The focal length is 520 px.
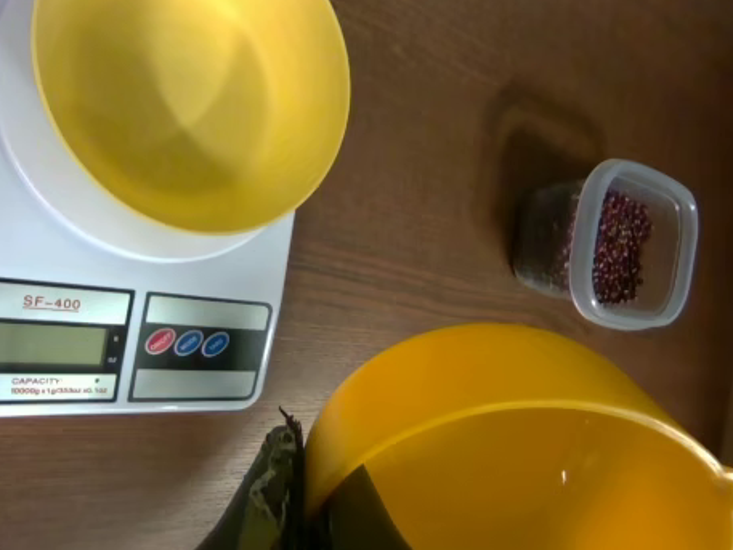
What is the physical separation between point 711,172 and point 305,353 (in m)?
0.574

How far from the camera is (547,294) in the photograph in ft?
1.545

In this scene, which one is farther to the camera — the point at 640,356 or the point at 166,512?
the point at 640,356

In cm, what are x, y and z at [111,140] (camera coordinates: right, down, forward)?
(-10.4, -5.5, 20.3)

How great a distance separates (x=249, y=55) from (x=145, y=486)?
0.744 ft

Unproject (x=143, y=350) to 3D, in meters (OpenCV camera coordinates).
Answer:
(-0.108, 0.036, 0.243)

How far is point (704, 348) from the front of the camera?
68.5 cm

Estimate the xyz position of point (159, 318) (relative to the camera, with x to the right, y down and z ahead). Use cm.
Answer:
(-10.0, 2.1, 24.4)

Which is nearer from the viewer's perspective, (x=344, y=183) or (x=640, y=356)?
(x=344, y=183)

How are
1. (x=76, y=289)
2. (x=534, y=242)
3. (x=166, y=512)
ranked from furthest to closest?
(x=534, y=242) > (x=166, y=512) > (x=76, y=289)

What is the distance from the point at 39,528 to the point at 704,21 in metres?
0.758

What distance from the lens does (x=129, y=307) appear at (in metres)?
0.234

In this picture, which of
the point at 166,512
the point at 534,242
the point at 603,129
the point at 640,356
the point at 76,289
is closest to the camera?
the point at 76,289

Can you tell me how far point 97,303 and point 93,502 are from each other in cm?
10.8

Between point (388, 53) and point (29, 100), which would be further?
point (388, 53)

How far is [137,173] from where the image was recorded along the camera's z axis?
0.686ft

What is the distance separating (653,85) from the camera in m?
0.549

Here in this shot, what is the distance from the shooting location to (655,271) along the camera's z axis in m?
0.475

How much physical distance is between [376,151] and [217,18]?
14.2cm

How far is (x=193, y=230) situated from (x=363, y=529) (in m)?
0.148

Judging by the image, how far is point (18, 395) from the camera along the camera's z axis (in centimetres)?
21.4

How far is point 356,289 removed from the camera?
1.123 feet

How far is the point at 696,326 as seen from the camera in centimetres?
66.3
